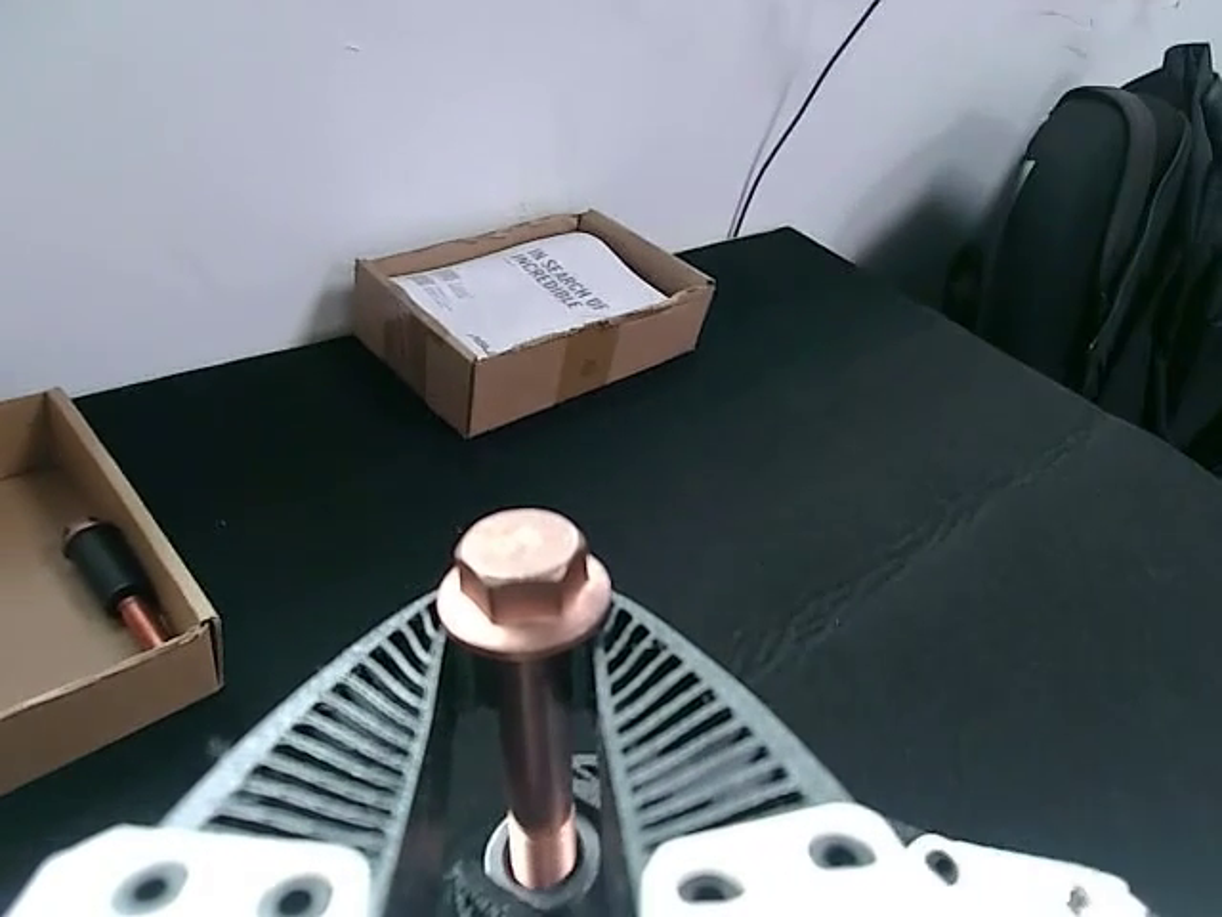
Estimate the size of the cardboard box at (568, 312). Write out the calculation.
Physical size ≈ 20.0 cm
Endpoints: (379, 356), (710, 280)
Size in the image = √((710 − 379)² + (356 − 280)²) = 340 px
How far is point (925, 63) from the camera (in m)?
0.764
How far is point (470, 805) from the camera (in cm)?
30.5
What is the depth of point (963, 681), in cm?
40.1
